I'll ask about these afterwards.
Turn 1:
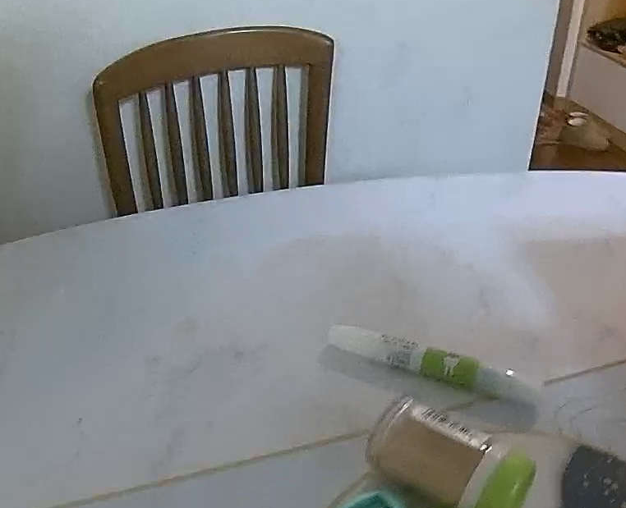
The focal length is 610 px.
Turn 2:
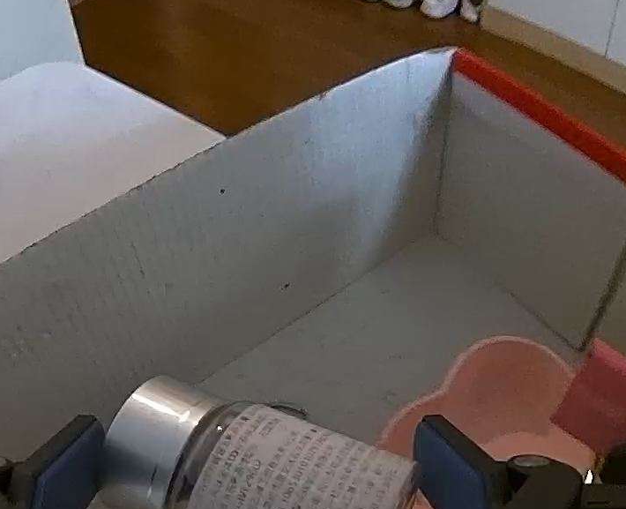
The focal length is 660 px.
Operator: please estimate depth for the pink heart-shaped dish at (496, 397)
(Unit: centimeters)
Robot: 22.2
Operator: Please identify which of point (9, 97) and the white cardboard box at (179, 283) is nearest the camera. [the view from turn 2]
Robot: white cardboard box at (179, 283)
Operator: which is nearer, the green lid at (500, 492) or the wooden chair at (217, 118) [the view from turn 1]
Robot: green lid
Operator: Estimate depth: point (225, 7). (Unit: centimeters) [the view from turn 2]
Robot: 209.8
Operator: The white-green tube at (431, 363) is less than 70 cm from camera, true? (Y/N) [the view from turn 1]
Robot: Y
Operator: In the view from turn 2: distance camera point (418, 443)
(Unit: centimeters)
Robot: 13.6
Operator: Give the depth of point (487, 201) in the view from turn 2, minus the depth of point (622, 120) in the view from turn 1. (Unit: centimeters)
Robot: -234.4
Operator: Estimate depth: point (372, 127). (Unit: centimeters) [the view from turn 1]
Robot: 130.5
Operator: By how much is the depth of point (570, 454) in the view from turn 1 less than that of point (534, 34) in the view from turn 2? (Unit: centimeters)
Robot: 149.0
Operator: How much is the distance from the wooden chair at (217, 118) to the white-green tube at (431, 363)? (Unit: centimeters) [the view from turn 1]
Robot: 92.0
